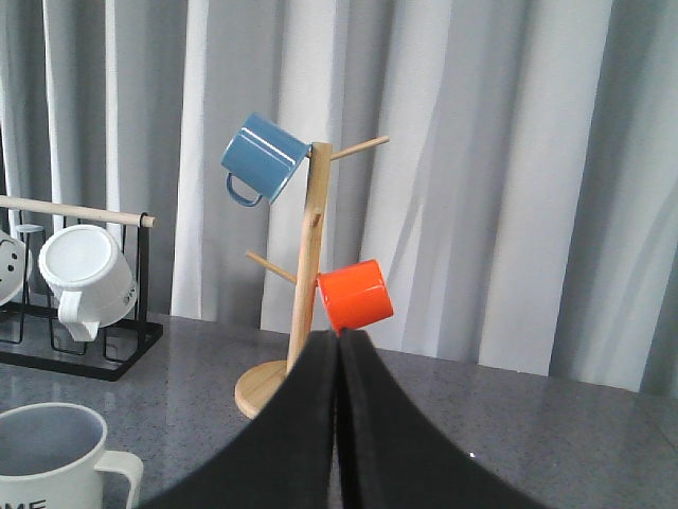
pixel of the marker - Marker not found.
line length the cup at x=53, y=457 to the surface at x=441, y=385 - 17.3 inches.
